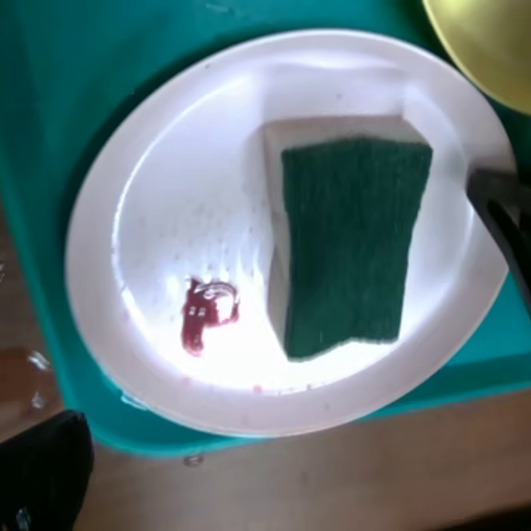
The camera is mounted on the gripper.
Horizontally, the sponge falls on this side of the gripper in the photo: right
The answer for where the white plate at x=170, y=220 is vertically in the image relative to the tray at x=65, y=59 is down.
To place the white plate at x=170, y=220 at the tray at x=65, y=59, the robot would have to move it horizontally to the left in the image.
